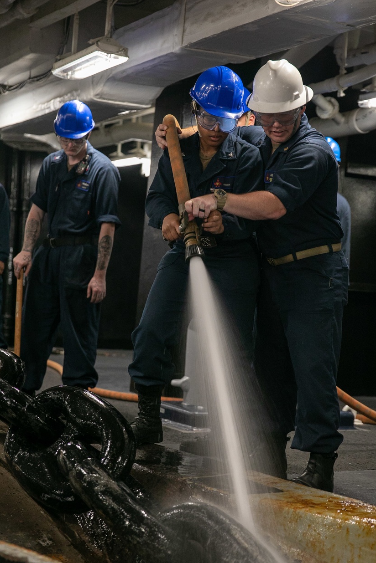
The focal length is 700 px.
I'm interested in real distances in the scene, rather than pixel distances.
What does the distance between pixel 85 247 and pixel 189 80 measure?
213 centimetres

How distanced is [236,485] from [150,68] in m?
4.07

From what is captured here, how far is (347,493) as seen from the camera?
3430 mm

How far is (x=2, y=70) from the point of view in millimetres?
7147

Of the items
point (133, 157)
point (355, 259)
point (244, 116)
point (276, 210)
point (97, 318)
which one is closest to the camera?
point (276, 210)

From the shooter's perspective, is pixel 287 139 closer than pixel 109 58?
Yes

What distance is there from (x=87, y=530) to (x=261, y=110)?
185 cm

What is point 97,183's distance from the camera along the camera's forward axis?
197 inches

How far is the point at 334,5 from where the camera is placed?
407cm

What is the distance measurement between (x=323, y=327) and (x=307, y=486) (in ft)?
2.18

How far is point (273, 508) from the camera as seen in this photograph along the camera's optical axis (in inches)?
90.6

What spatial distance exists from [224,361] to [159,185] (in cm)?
90

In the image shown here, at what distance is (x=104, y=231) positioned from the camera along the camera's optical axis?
4.96 m

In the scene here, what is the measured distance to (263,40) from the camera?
4.78m

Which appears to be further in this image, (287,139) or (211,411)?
(211,411)

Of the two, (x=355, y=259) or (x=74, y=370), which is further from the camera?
(x=355, y=259)

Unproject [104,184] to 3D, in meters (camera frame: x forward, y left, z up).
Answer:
(4.98, 0.59, 0.69)

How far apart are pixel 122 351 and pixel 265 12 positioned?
802 centimetres

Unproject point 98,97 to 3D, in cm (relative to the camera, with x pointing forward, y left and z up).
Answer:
(642, 81, 167)

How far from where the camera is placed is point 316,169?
9.74 feet

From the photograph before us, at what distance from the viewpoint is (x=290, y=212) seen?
307 centimetres

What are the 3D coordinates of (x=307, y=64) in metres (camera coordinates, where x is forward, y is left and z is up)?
(6.78, -1.15, 2.09)

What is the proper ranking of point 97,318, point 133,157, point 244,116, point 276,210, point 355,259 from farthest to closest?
point 133,157, point 355,259, point 97,318, point 244,116, point 276,210
